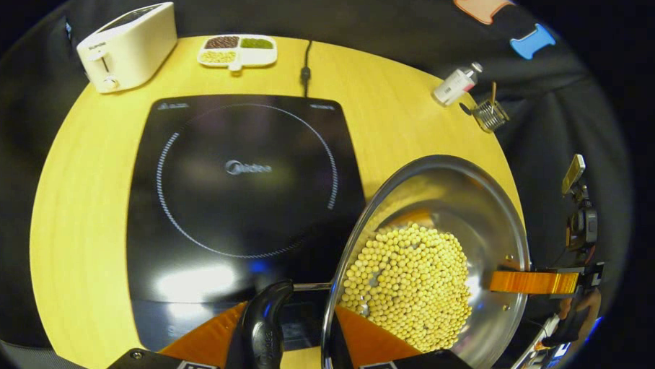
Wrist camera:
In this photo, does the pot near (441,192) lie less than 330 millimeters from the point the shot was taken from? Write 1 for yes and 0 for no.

1

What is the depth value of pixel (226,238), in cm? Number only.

21.1

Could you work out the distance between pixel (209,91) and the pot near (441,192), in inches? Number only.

14.6

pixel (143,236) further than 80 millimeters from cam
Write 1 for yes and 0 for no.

1

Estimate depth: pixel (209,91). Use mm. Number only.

322

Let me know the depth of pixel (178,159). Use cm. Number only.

22.8

